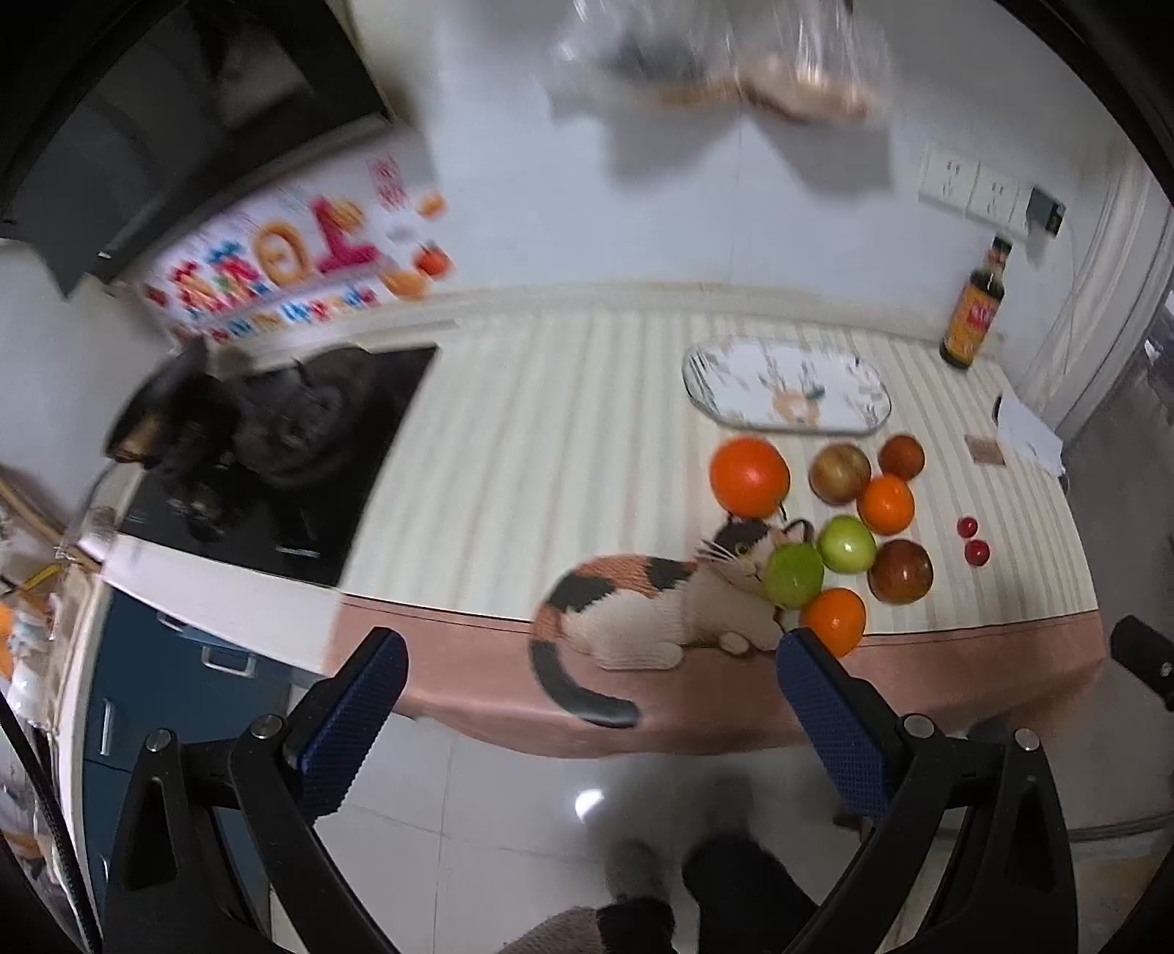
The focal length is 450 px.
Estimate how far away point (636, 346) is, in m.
0.592
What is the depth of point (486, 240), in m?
0.558
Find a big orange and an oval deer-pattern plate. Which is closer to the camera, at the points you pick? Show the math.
Big orange: pixel (748, 472), depth ≈ 39.5 cm
Oval deer-pattern plate: pixel (748, 382), depth ≈ 52.8 cm
Compare the depths: 39.5 < 52.8
Answer: big orange
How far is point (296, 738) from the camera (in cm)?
6.5
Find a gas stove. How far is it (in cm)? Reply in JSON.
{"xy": [271, 465], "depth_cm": 50.5}
